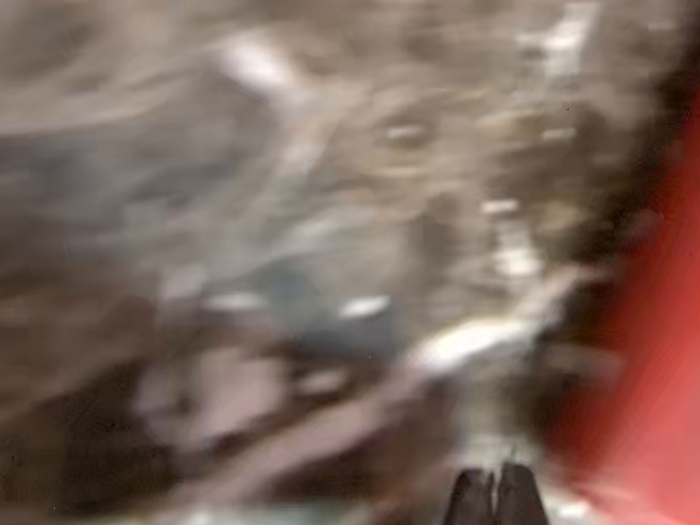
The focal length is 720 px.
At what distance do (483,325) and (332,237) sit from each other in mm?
30

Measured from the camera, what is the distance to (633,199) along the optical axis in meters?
0.12

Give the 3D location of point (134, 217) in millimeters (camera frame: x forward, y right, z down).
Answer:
(70, -18, -4)

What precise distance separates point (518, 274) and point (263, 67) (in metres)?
0.05

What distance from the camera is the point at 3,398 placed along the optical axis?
0.226 feet

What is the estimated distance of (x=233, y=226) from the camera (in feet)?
0.25

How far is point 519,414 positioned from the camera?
0.368 feet

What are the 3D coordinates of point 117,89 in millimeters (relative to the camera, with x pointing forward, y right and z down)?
(66, -19, -14)

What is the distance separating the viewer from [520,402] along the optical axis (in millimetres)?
112

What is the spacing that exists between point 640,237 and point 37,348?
8.7 centimetres

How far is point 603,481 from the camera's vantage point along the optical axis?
0.10 metres

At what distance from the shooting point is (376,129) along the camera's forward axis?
0.08 m

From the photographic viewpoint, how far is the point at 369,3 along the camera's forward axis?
0.08 m

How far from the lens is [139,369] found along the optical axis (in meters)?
0.07

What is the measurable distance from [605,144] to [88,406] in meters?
0.08

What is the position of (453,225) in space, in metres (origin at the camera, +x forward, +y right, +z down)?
(0.094, 0.014, -0.005)

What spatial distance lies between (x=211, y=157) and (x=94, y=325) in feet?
0.05

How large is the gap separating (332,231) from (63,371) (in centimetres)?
2.8
